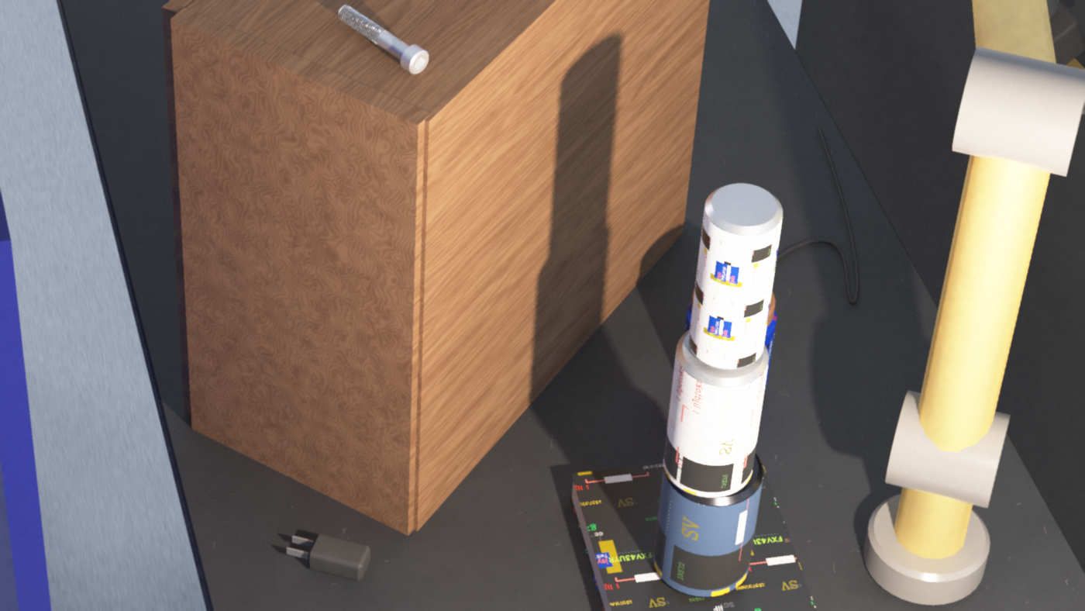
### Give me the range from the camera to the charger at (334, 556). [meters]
2.10

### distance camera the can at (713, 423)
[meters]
1.95

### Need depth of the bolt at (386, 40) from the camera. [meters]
1.91

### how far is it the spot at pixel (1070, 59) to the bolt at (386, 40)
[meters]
0.75

